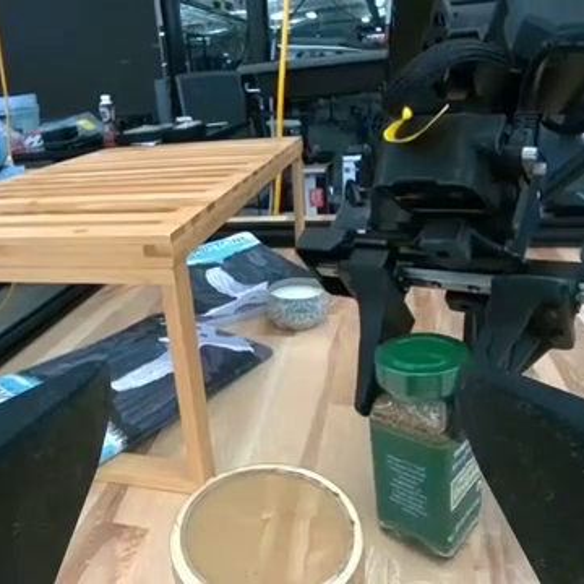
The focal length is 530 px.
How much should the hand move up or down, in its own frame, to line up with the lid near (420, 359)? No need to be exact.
6 cm down

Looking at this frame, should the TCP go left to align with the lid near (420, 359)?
no

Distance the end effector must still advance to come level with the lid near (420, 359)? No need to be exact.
12 cm

